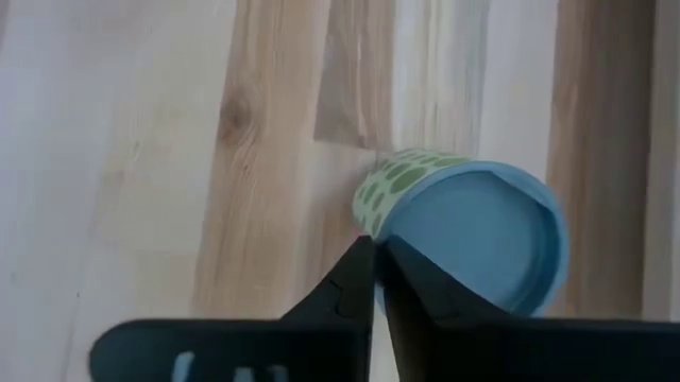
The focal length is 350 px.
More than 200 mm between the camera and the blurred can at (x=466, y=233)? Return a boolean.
false
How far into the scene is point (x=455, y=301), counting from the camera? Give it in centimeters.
6.5 cm
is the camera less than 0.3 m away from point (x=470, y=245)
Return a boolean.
true
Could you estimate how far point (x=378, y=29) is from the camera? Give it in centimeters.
16.6 cm
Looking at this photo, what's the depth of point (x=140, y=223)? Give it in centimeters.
13.9 cm
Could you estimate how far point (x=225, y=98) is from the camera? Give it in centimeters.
14.9 cm
